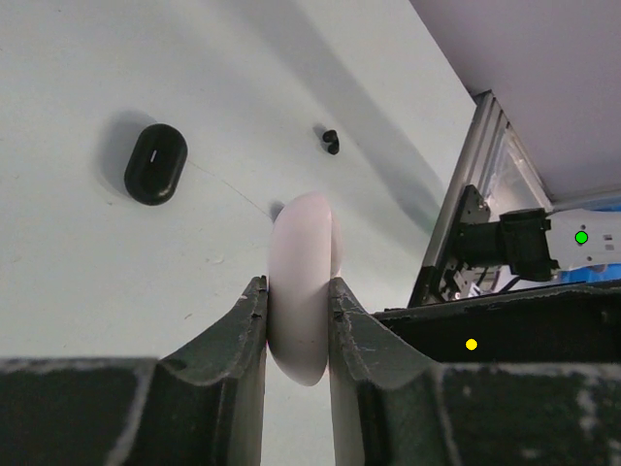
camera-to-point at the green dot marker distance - 0.449 meters
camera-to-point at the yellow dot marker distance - 0.132 meters
